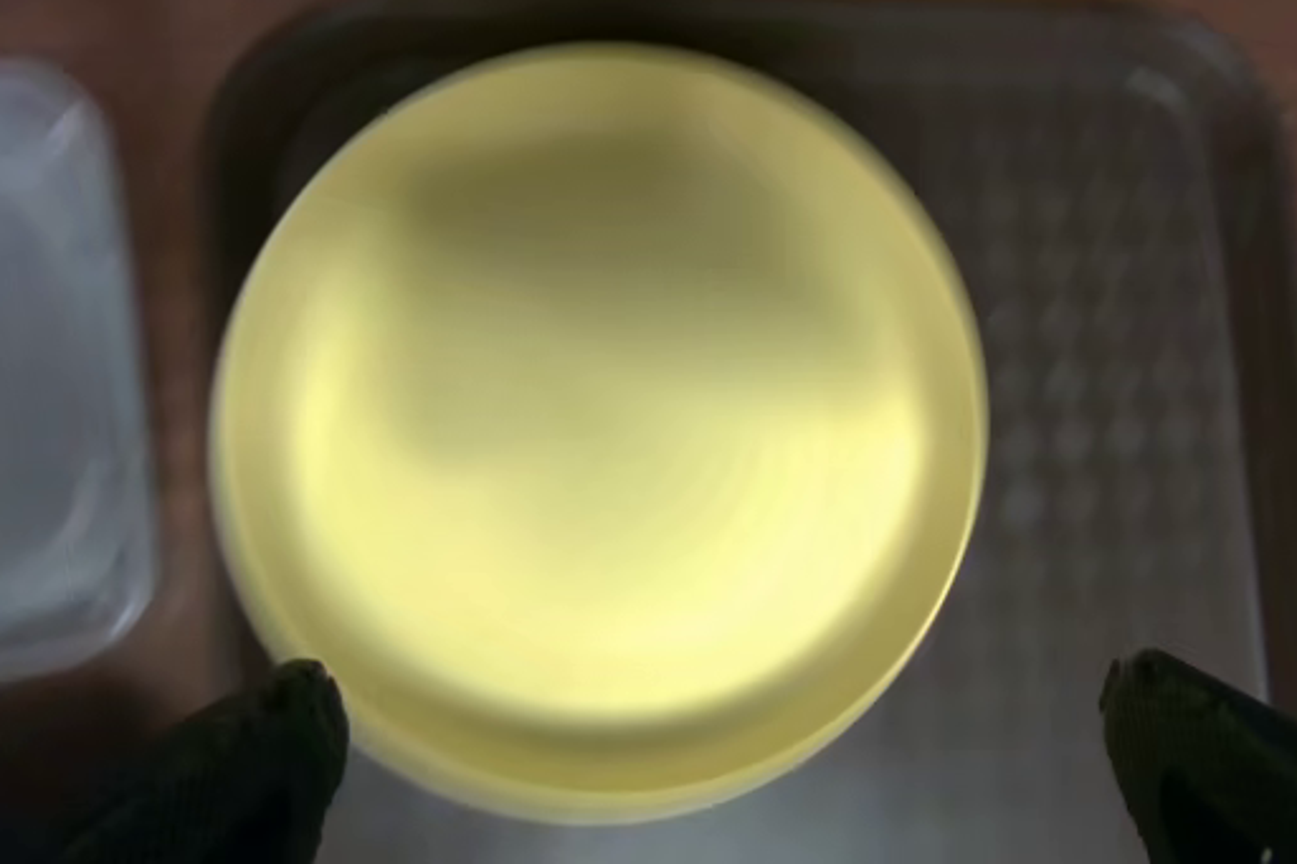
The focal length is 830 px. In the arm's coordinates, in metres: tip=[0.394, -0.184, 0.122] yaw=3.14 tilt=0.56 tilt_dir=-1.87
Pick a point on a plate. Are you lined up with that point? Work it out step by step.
Plate: pixel (599, 409)
Where the gripper would land: (627, 572)
Error right in the picture ≈ -0.008 m
Error up in the picture ≈ 0.044 m
Picture right, in the arm's axes = (cos(yaw), sin(yaw)) = (cos(3.14), sin(3.14)) = (-1.000, 0.002)
Picture up, in the arm's axes = (-sin(yaw), cos(yaw)) = (-0.002, -1.000)
Move = error right · picture right + error up · picture up = -0.008 · (-1.000, 0.002) + 0.044 · (-0.002, -1.000) = (0.008, -0.044) m
Goal = tip + move = (0.394, -0.184) + (0.008, -0.044) = (0.402, -0.228) m
Distance to move = √(0.008² + (-0.044)²) = 0.045 m
Lined up (within 0.02 m)? 0.045 ≥ 0.02, so no
